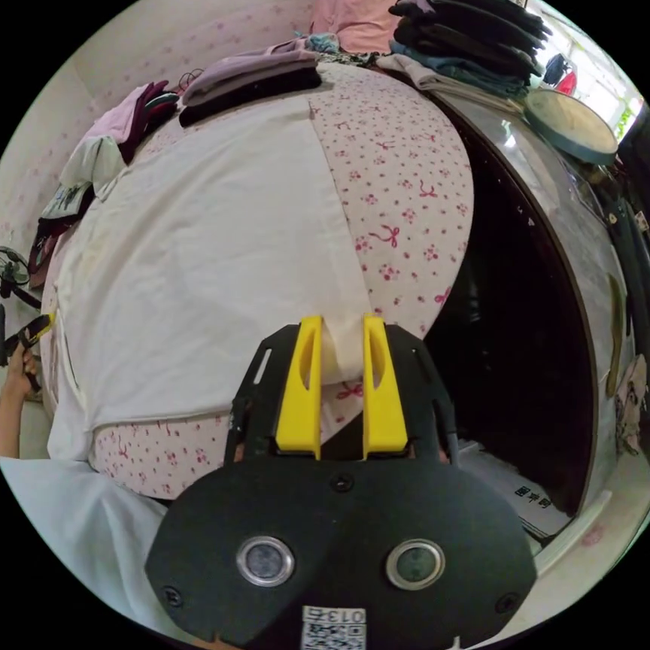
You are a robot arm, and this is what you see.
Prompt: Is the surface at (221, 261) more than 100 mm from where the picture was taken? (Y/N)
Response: Y

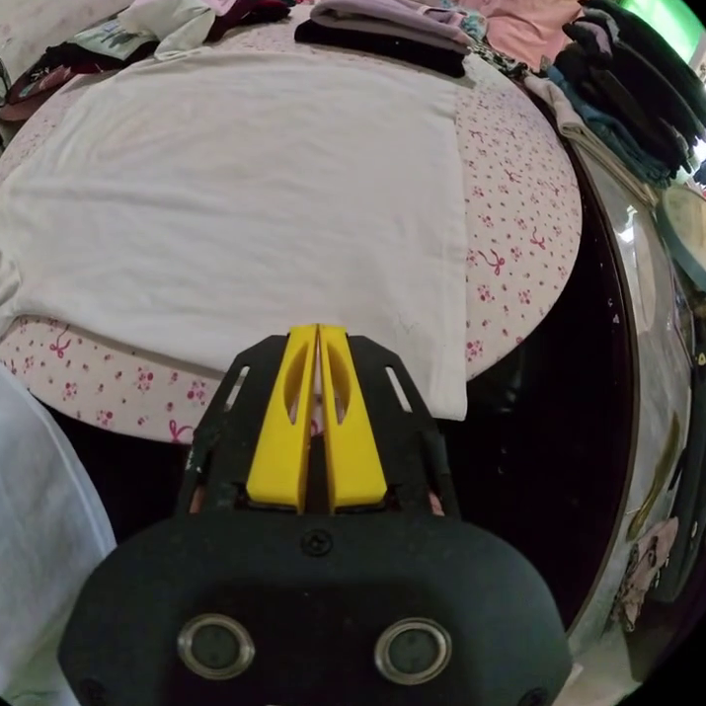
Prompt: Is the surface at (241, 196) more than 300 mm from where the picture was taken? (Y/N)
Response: N

